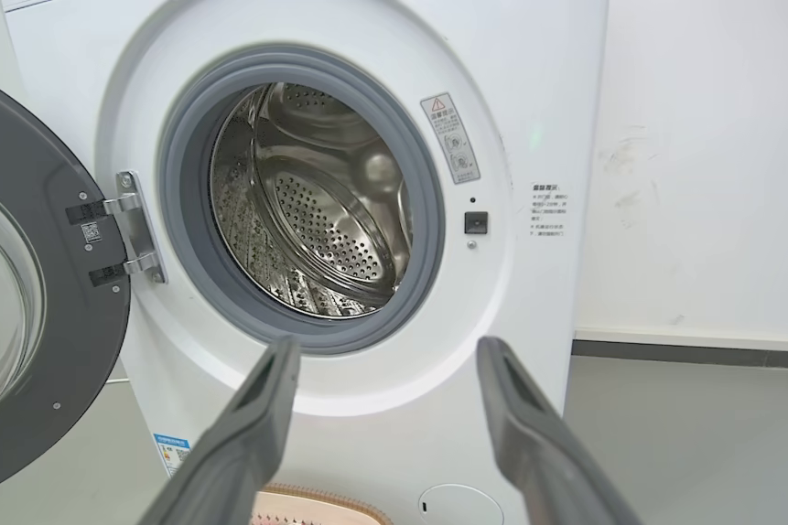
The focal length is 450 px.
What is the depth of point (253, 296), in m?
0.624
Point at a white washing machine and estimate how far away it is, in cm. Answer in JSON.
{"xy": [324, 195], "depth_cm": 88.0}
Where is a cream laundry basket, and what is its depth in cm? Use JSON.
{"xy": [344, 518], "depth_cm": 57.3}
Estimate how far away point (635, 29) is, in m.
0.797
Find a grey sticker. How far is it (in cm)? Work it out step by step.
Location: (438, 106)
Edge pixels: (434, 96), (470, 180)
Apparent size = √((470 - 434)² + (180 - 96)²) = 91 px
Actual size ≈ 8.1 cm
Distance from the camera = focal length × actual size / apparent size = 450 × 8.1 / 91 = 40.1 cm
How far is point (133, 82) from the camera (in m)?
0.486
